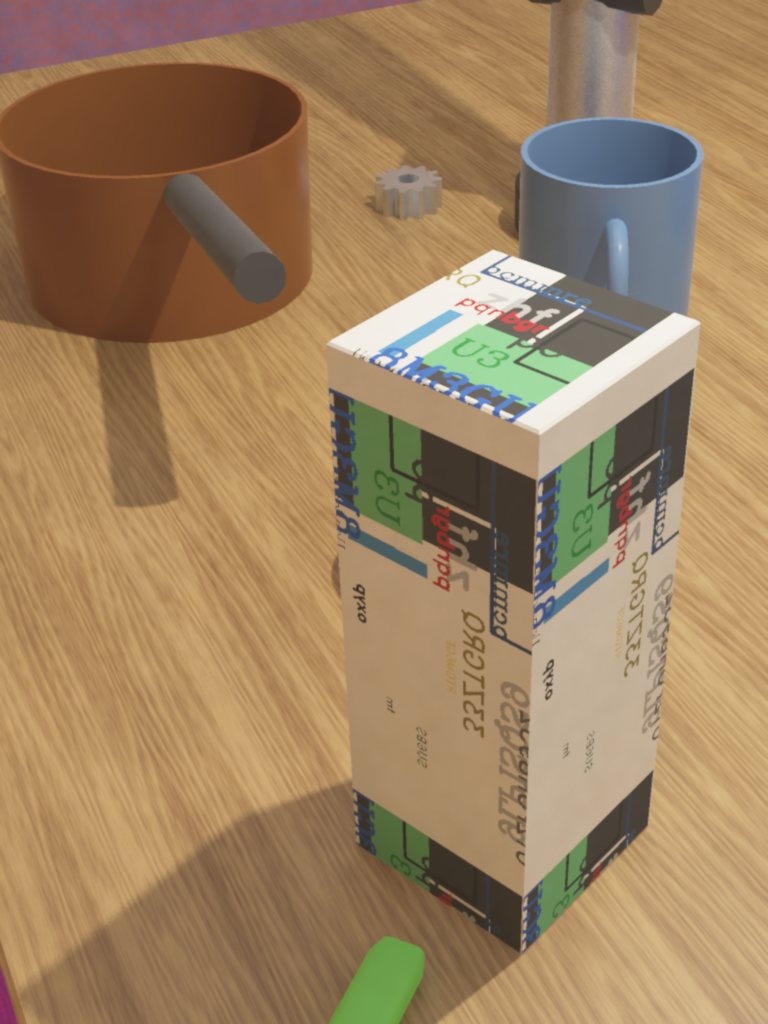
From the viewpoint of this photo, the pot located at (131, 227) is 0.770m away.
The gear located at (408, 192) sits 0.921m from the camera.
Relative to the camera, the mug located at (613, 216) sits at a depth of 0.706m.
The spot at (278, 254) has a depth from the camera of 0.818m.
